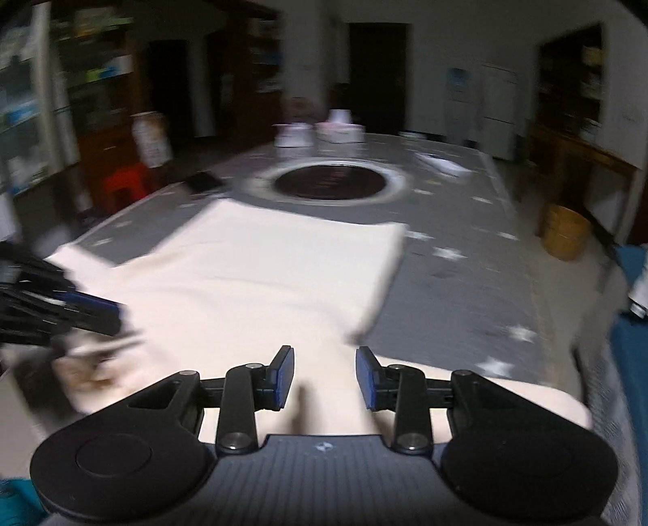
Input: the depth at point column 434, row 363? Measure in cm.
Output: It's roughly 21.4 centimetres from the lens.
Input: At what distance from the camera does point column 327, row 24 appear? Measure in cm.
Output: Somewhere near 327.0 centimetres.
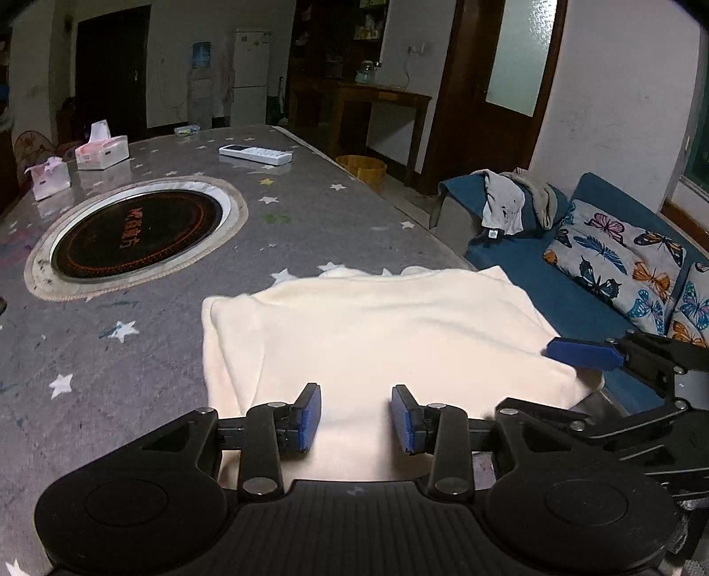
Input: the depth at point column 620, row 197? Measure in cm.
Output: It's roughly 108.7 centimetres from the lens.
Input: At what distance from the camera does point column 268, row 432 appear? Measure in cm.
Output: Somewhere near 8.5 centimetres.
